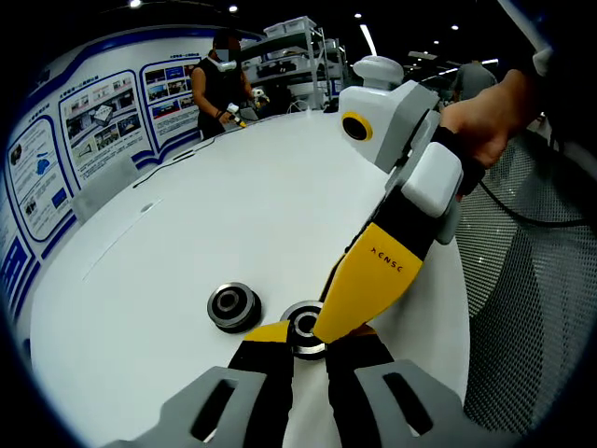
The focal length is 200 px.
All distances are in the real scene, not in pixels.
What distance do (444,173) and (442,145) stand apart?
24mm

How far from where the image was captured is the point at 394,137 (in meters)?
0.12

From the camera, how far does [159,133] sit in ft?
5.16

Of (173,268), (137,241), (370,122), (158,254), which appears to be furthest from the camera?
(137,241)

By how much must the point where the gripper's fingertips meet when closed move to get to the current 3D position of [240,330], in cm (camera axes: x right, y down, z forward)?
(-5.4, 2.2, 2.1)

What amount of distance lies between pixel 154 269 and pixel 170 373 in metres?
0.15

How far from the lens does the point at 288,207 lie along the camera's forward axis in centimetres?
27.4

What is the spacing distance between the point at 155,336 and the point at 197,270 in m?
0.09

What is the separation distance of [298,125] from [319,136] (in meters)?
0.33

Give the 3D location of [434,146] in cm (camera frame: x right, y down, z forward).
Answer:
(6.0, -3.8, 7.1)

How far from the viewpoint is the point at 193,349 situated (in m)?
0.12

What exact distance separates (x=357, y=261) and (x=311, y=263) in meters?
0.12

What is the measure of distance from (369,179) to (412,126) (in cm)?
21.8

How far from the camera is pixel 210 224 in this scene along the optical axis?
27.0cm

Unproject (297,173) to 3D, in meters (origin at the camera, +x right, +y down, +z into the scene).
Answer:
(-0.013, -0.107, 0.370)

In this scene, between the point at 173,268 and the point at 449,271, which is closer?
the point at 449,271

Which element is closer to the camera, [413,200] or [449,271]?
[413,200]

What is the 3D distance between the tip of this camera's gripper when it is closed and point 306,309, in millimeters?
16

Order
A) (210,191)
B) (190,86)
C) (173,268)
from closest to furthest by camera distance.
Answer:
(173,268) < (210,191) < (190,86)

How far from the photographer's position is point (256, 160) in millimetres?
484

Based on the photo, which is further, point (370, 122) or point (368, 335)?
point (370, 122)

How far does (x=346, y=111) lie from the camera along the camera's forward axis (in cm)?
12.9

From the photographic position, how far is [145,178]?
676 millimetres

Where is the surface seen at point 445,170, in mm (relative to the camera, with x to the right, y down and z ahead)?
(62, -26, 68)

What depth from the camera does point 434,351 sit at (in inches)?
3.94

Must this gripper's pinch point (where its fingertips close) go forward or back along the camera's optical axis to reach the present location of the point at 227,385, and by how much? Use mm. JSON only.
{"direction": "back", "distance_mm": 63}

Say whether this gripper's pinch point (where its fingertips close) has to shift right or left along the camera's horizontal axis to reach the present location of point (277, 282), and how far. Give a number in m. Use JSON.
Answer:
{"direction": "left", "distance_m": 0.028}
